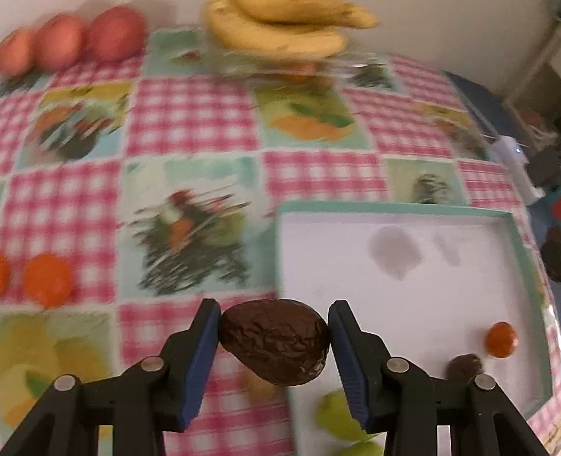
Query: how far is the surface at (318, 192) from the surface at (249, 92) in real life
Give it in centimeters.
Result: 14.0 centimeters
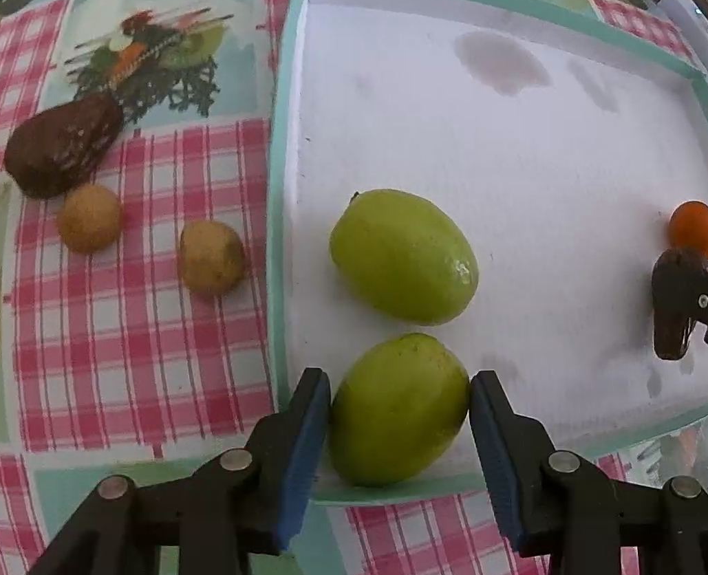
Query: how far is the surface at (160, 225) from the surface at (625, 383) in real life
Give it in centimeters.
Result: 20.9 centimeters
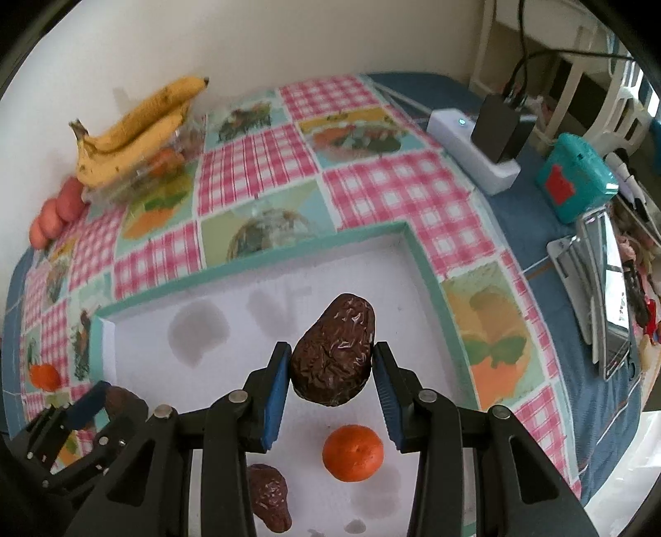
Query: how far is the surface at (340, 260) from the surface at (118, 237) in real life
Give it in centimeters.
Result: 26.4 centimeters
